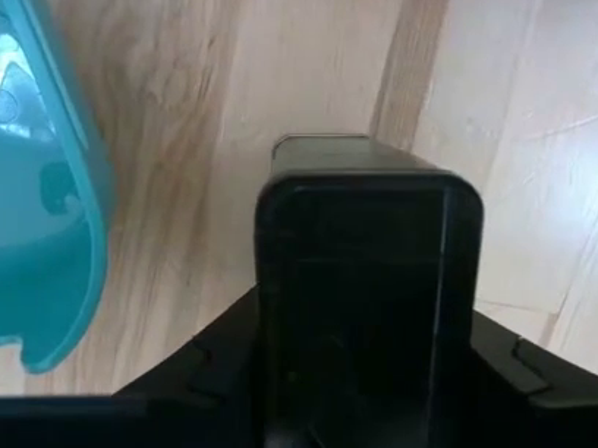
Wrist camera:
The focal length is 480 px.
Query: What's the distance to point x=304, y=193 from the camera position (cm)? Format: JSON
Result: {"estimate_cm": 6.0}
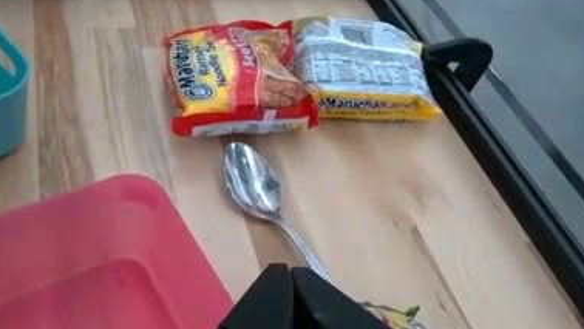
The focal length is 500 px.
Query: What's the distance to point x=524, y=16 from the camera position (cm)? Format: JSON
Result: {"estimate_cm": 287.4}
